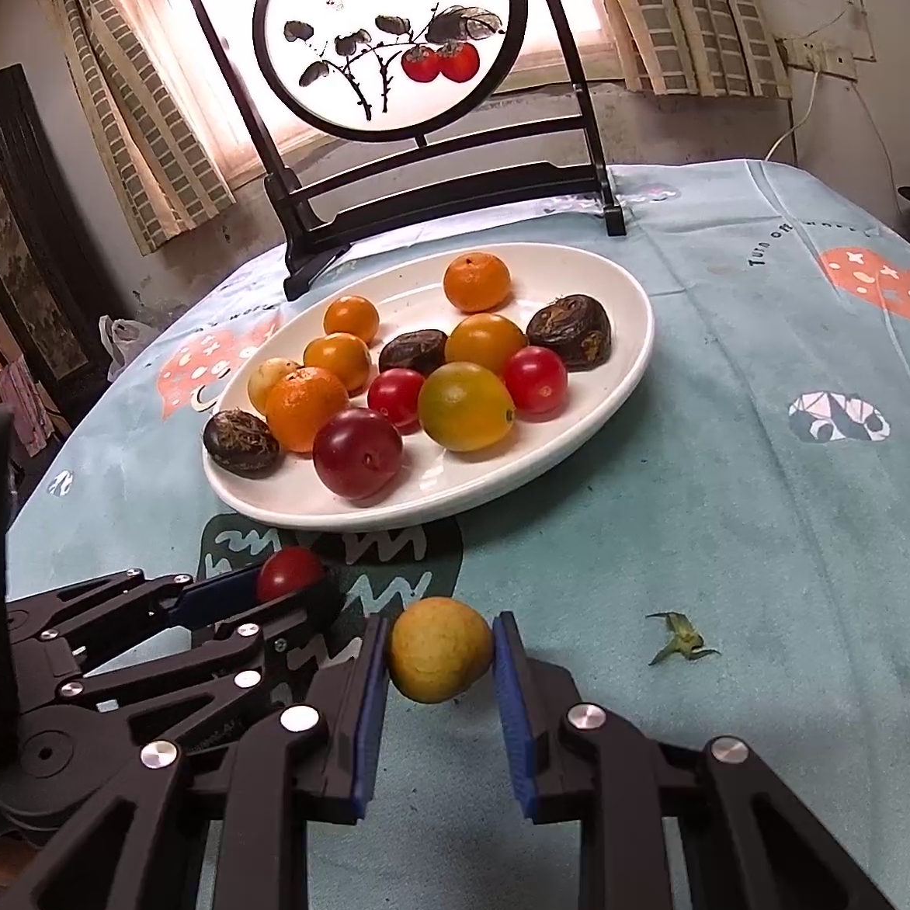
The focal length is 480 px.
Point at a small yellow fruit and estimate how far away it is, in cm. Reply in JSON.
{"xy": [438, 652], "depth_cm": 10.9}
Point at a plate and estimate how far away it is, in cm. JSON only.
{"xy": [450, 507], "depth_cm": 16.8}
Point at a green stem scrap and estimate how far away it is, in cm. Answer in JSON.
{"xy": [680, 638], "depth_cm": 13.5}
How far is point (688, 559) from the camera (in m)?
0.15
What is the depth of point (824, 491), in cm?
14.0
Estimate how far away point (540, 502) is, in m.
0.19
